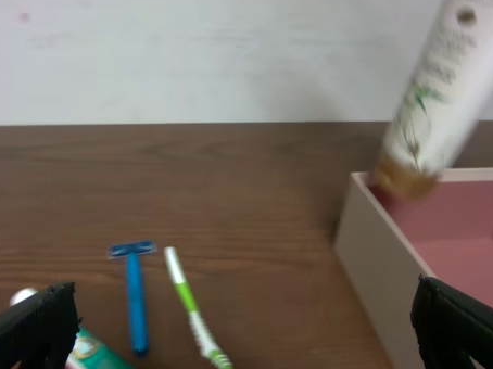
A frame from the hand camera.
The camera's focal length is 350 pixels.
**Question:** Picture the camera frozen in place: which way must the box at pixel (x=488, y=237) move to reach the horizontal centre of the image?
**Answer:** left

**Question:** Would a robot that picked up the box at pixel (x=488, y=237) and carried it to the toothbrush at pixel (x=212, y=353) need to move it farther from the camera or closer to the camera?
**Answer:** closer

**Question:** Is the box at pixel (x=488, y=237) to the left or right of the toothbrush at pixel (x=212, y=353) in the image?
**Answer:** right

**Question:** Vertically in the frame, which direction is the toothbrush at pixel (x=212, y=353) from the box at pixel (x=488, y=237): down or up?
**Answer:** down

